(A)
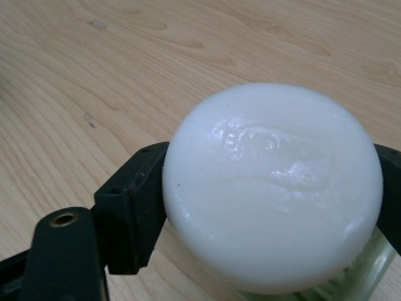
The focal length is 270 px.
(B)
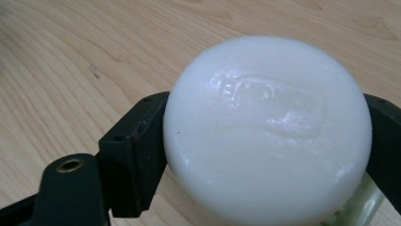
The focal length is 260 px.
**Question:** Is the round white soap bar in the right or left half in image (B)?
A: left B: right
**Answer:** B

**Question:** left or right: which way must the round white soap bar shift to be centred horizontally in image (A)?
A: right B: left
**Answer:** B

